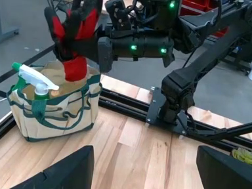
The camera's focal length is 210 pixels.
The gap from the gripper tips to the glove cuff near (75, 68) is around 0.386 metres.
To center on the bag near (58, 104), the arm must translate left.
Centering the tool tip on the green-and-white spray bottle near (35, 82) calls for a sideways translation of 0.198 metres to the left.
